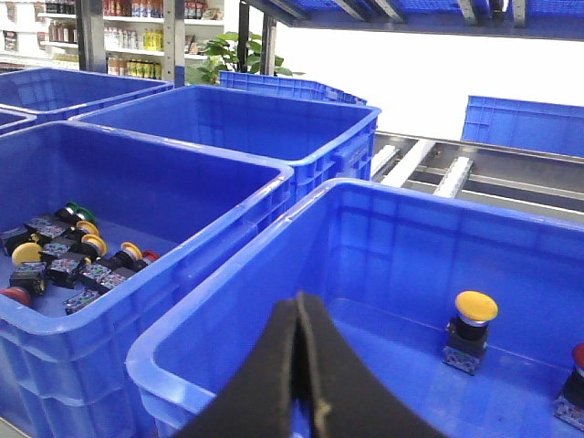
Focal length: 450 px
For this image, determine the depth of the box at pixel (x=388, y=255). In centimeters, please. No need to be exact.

Its depth is about 51 cm.

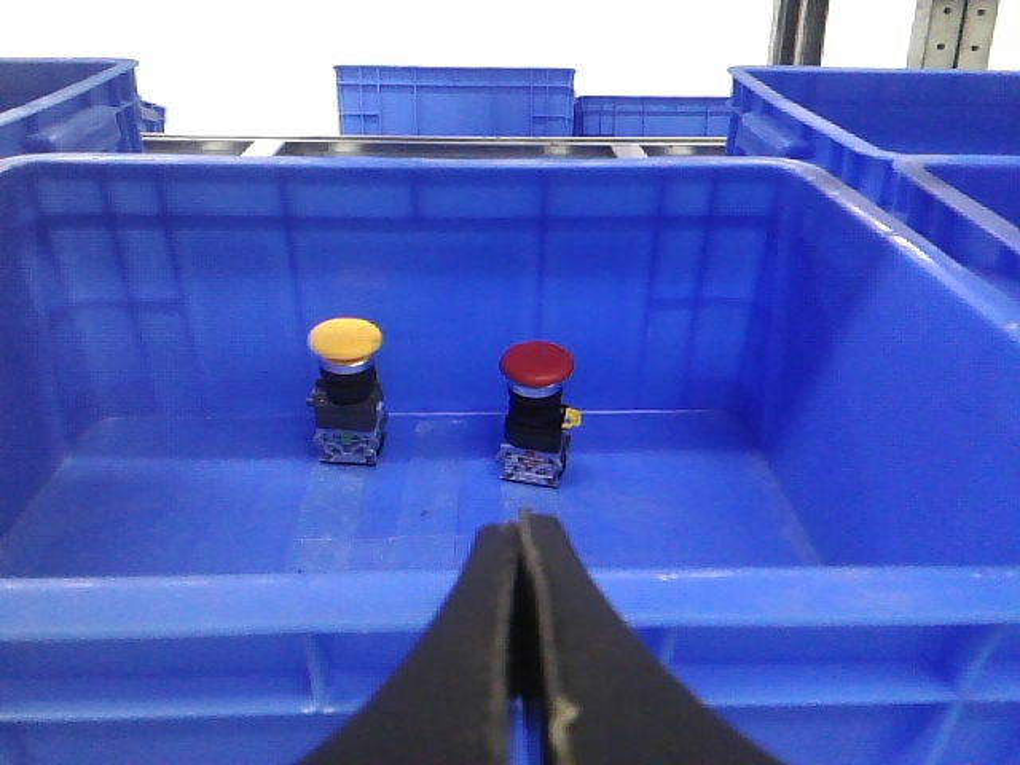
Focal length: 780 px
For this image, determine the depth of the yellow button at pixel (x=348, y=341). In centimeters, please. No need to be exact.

Its depth is about 41 cm.

